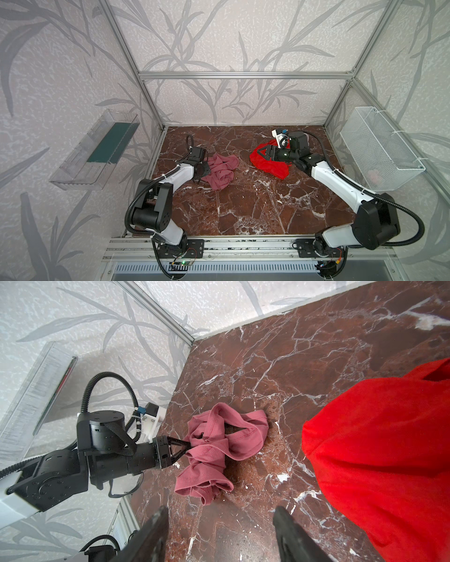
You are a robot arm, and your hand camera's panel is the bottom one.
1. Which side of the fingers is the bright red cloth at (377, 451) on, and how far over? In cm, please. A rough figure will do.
right by 16 cm
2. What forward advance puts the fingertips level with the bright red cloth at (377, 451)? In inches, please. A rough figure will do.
3 in
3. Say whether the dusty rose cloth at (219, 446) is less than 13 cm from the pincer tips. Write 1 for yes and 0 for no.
0
